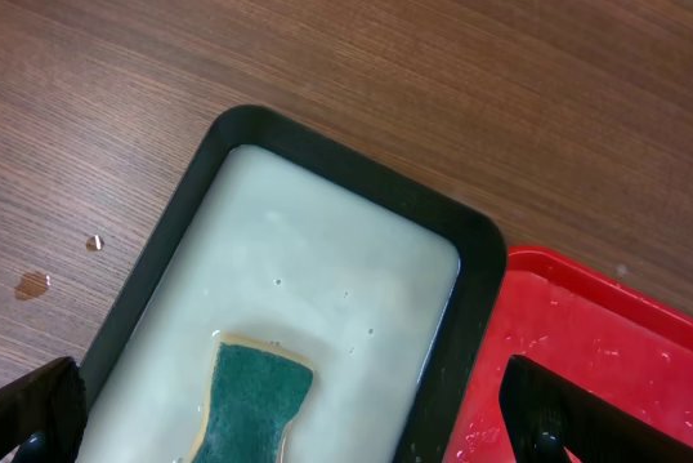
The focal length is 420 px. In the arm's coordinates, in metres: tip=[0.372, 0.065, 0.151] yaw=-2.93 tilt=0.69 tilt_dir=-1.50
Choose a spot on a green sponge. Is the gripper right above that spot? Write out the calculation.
Green sponge: at (262, 377)
Going straight down, the gripper lands at: (259, 347)
Gap right in the image ~ 0.002 m
Gap up in the image ~ -0.018 m
Image right, in the arm's axes = (cos(yaw), sin(yaw)) = (cos(-2.93), sin(-2.93)) = (-0.978, -0.210)
Image up, in the arm's axes = (-sin(yaw), cos(yaw)) = (0.210, -0.978)
Move = gap right * image right + gap up * image up = 0.002 * (-0.978, -0.210) + (-0.018) * (0.210, -0.978) = (-0.006, 0.017) m
Target = tip + move = (0.372, 0.065) + (-0.006, 0.017) = (0.366, 0.082) m
Length of the move = sqrt((-0.006)**2 + 0.017**2) = 0.018 m
Lined up (within 0.02 m)? 0.018 < 0.02, so yes
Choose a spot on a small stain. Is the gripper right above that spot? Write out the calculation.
Small stain: at (32, 286)
Going straight down, the gripper lands at: (259, 347)
Gap right in the image ~ -0.133 m
Gap up in the image ~ 0.033 m
Image right, in the arm's axes = (cos(yaw), sin(yaw)) = (cos(-2.93), sin(-2.93)) = (-0.978, -0.210)
Image up, in the arm's axes = (-sin(yaw), cos(yaw)) = (0.210, -0.978)
Move = gap right * image right + gap up * image up = -0.133 * (-0.978, -0.210) + 0.033 * (0.210, -0.978) = (0.137, -0.004) m
Target = tip + move = (0.372, 0.065) + (0.137, -0.004) = (0.509, 0.061) m
Length of the move = sqrt(0.137**2 + (-0.004)**2) = 0.137 m
Lined up (within 0.02 m)? 0.137 >= 0.02, so no
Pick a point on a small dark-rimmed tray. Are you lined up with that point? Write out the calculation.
Small dark-rimmed tray: at (247, 125)
Going straight down, the gripper lands at: (259, 347)
Gap right in the image ~ -0.012 m
Gap up in the image ~ 0.130 m
Image right, in the arm's axes = (cos(yaw), sin(yaw)) = (cos(-2.93), sin(-2.93)) = (-0.978, -0.210)
Image up, in the arm's axes = (-sin(yaw), cos(yaw)) = (0.210, -0.978)
Move = gap right * image right + gap up * image up = -0.012 * (-0.978, -0.210) + 0.130 * (0.210, -0.978) = (0.039, -0.125) m
Target = tip + move = (0.372, 0.065) + (0.039, -0.125) = (0.411, -0.060) m
Length of the move = sqrt(0.039**2 + (-0.125)**2) = 0.131 m
Lined up (within 0.02 m)? 0.131 >= 0.02, so no
